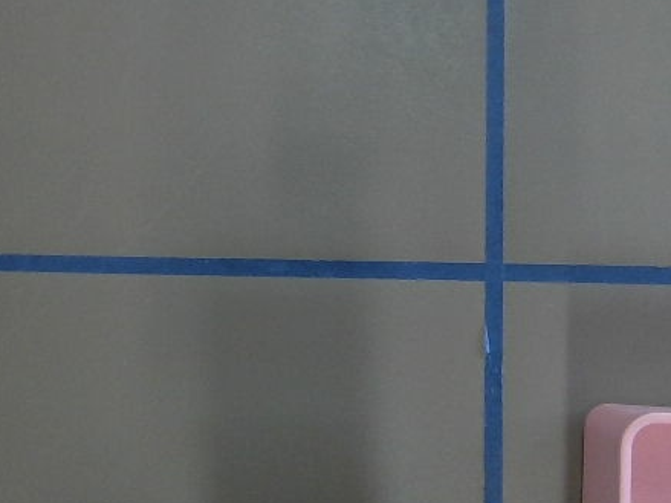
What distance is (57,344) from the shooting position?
0.415 m

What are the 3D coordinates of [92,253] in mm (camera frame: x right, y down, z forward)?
(-139, 1, 417)

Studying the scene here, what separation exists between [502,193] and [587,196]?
4.7 centimetres

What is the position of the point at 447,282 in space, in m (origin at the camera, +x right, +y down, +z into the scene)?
(0.062, 0.017, 0.392)

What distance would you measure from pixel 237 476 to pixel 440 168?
8.06 inches

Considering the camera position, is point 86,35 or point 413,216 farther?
point 86,35

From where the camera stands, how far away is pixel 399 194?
0.398 m

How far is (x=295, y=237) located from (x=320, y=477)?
0.436 feet

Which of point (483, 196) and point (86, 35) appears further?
point (86, 35)

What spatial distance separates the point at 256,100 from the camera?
1.353 feet

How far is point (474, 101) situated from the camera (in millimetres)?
397

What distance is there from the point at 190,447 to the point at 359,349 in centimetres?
10.9

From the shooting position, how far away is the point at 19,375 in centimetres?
41.7

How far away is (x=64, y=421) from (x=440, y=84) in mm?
286

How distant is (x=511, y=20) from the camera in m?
0.398

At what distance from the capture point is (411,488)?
38.6cm

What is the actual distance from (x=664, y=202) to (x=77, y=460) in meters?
0.357

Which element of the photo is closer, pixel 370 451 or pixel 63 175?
pixel 370 451

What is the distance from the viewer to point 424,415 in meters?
0.388

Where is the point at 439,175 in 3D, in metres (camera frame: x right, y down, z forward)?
(0.059, -0.043, 0.396)

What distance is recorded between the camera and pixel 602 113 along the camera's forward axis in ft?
1.273
